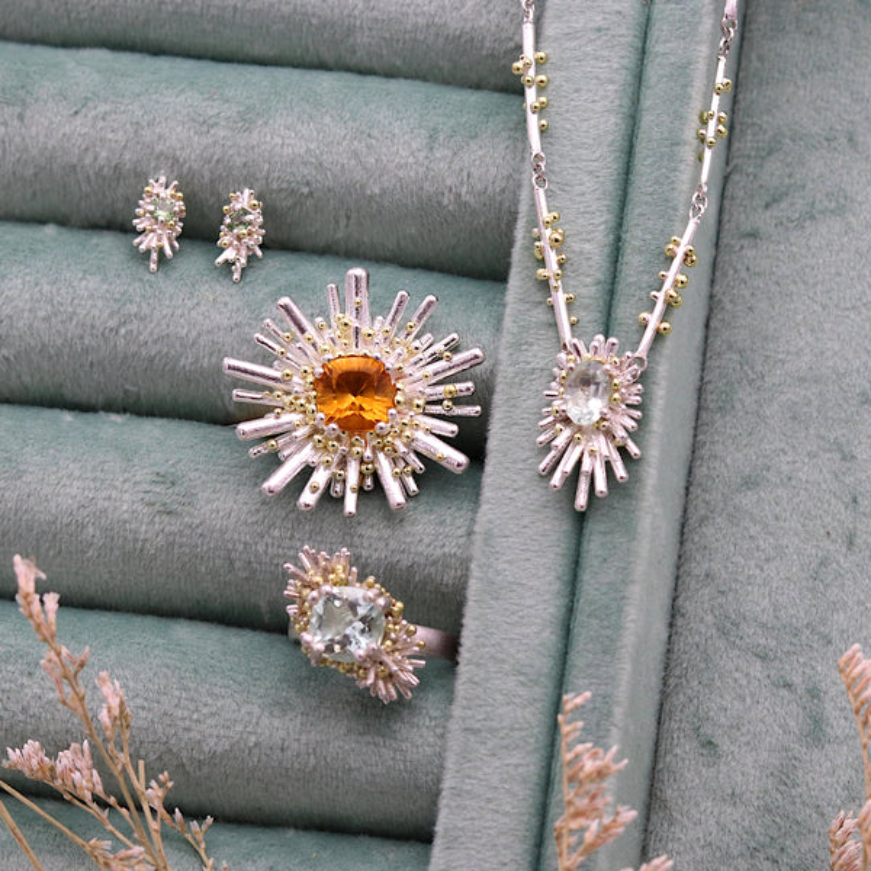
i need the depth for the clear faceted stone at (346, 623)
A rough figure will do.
23 centimetres
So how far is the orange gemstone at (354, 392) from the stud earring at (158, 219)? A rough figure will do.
4 centimetres
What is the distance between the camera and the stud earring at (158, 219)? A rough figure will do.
26 centimetres
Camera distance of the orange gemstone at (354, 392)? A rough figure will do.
24 centimetres
